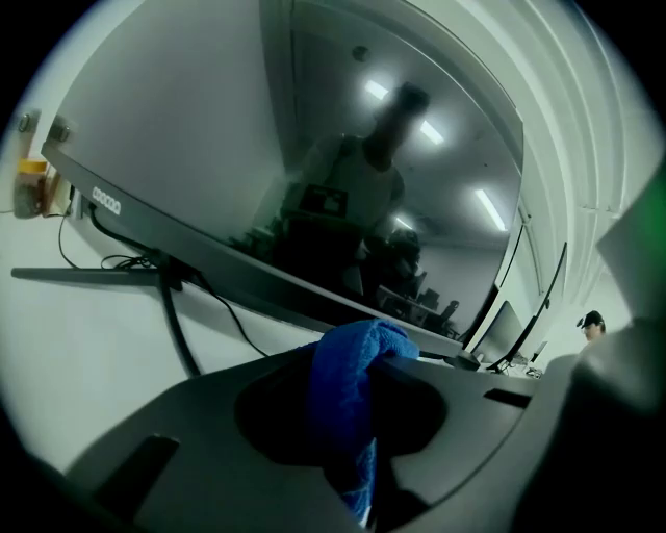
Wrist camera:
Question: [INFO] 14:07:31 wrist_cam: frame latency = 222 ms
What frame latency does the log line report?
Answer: The log line reports a frame latency of 222 ms.

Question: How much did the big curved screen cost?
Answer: I can't tell the screen's price from the photo.

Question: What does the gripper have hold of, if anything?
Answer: It appears to be holding a blue cloth.

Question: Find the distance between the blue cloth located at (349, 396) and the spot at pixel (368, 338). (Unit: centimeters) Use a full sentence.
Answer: A string stretched from the blue cloth located at (349, 396) to the spot at pixel (368, 338) would measure 3.1 cm.

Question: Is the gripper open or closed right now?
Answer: It looks closed.

